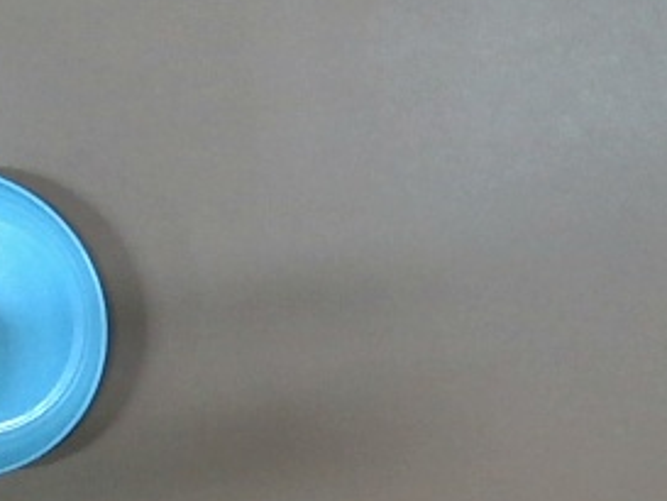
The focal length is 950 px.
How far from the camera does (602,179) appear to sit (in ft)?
1.904

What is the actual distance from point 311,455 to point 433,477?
0.264 feet

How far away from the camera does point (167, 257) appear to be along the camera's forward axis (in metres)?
0.612

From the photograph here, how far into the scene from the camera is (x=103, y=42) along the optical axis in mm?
604

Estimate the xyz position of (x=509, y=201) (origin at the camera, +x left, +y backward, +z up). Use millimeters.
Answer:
(-110, -587, 30)

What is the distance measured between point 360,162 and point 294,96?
5.8 centimetres

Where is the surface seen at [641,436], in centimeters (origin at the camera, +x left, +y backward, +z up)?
(-19.8, -59.2, -11.9)

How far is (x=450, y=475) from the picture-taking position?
1.988 ft

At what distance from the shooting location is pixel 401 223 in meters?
0.595

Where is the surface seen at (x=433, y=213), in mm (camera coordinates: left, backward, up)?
(-63, -593, 23)

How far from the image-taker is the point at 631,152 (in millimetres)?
577

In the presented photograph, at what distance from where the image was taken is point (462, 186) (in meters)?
0.589

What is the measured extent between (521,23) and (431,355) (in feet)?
0.703

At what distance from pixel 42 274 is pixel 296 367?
0.559 feet

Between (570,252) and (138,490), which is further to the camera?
(138,490)

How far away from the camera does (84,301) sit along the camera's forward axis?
60.5 centimetres

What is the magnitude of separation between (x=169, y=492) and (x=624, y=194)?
0.351m

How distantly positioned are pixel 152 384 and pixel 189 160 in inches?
5.79

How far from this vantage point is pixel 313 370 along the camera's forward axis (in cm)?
60.9
